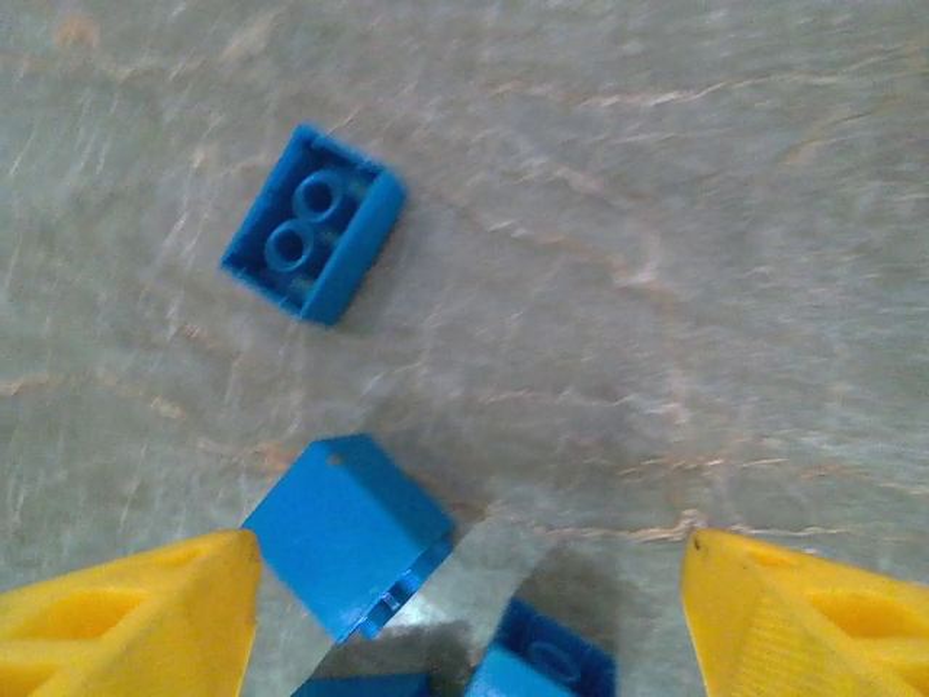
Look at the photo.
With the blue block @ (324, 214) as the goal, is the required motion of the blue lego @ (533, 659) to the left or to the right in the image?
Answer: Left
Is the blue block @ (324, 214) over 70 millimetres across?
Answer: No
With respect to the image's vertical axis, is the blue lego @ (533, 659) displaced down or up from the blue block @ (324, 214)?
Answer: Down
